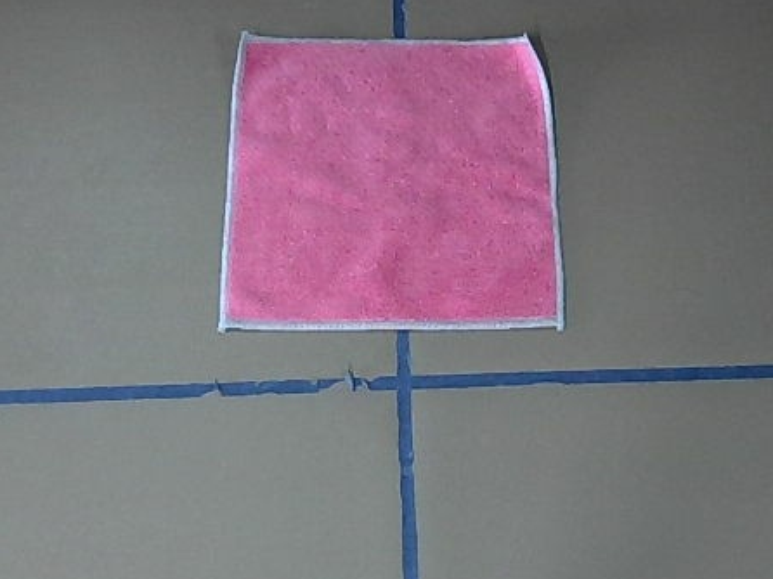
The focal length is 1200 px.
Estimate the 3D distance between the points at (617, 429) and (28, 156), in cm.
47.7
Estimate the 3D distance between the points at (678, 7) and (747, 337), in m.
0.283
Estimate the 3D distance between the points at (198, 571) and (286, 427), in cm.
10.9
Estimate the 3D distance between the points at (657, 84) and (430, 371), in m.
0.299
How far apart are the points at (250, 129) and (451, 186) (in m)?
0.160
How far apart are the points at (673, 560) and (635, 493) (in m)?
0.051
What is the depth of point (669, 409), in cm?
83.8
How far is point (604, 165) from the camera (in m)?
0.916
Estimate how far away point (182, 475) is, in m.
0.807
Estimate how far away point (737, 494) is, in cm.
81.2
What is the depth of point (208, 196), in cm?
88.9
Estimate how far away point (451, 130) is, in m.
0.913
